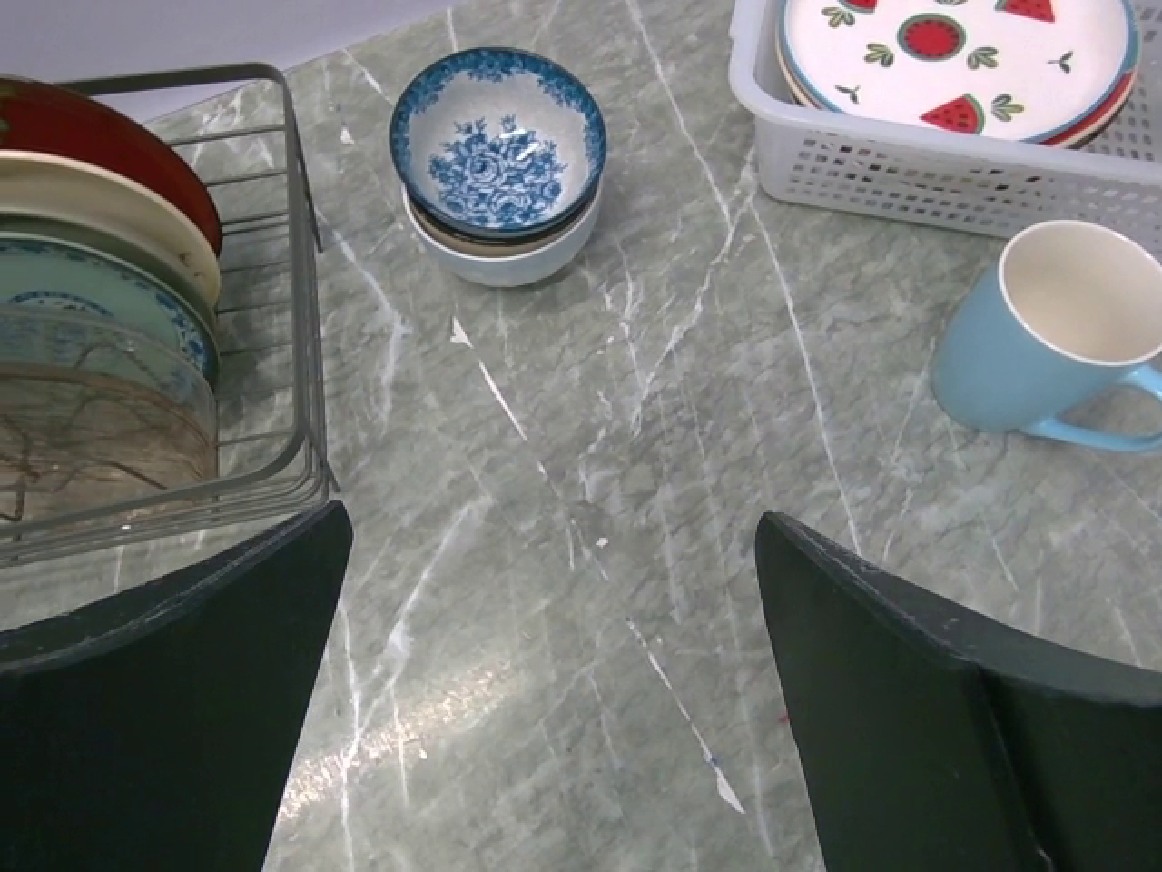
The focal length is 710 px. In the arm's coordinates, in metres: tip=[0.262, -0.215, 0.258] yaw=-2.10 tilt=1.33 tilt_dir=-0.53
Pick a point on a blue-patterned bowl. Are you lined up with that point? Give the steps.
Blue-patterned bowl: at (498, 131)
Going straight down, the gripper lands at: (568, 677)
Gap right in the image ≈ -0.049 m
Gap up in the image ≈ 0.311 m
Image right, in the arm's axes = (cos(yaw), sin(yaw)) = (cos(-2.10), sin(-2.10)) = (-0.505, -0.863)
Image up, in the arm's axes = (-sin(yaw), cos(yaw)) = (0.863, -0.505)
Move = gap right × image right + gap up × image up = -0.049 × (-0.505, -0.863) + 0.311 × (0.863, -0.505) = (0.293, -0.115) m
New position = tip + move = (0.262, -0.215) + (0.293, -0.115) = (0.555, -0.330) m
Distance to move = √(0.293² + (-0.115)²) = 0.315 m
Lined up (within 0.02 m)? 0.315 ≥ 0.02, so no
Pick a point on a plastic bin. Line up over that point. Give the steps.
Plastic bin: at (821, 158)
Going straight down, the gripper lands at: (568, 677)
Gap right in the image ≈ 0.146 m
Gap up in the image ≈ 0.286 m
Image right, in the arm's axes = (cos(yaw), sin(yaw)) = (cos(-2.10), sin(-2.10)) = (-0.505, -0.863)
Image up, in the arm's axes = (-sin(yaw), cos(yaw)) = (0.863, -0.505)
Move = gap right × image right + gap up × image up = 0.146 × (-0.505, -0.863) + 0.286 × (0.863, -0.505) = (0.173, -0.270) m
New position = tip + move = (0.262, -0.215) + (0.173, -0.270) = (0.435, -0.485) m
Distance to move = √(0.173² + (-0.270)²) = 0.321 m
Lined up to begin with (within 0.02 m)? 0.321 ≥ 0.02, so no
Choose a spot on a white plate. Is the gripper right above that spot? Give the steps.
White plate: at (46, 186)
Going straight down, the gripper lands at: (568, 677)
Gap right in the image ≈ -0.249 m
Gap up in the image ≈ 0.201 m
Image right, in the arm's axes = (cos(yaw), sin(yaw)) = (cos(-2.10), sin(-2.10)) = (-0.505, -0.863)
Image up, in the arm's axes = (-sin(yaw), cos(yaw)) = (0.863, -0.505)
Move = gap right × image right + gap up × image up = -0.249 × (-0.505, -0.863) + 0.201 × (0.863, -0.505) = (0.299, 0.113) m
New position = tip + move = (0.262, -0.215) + (0.299, 0.113) = (0.561, -0.102) m
Distance to move = √(0.299² + 0.113²) = 0.320 m
Lined up (within 0.02 m)? 0.320 ≥ 0.02, so no
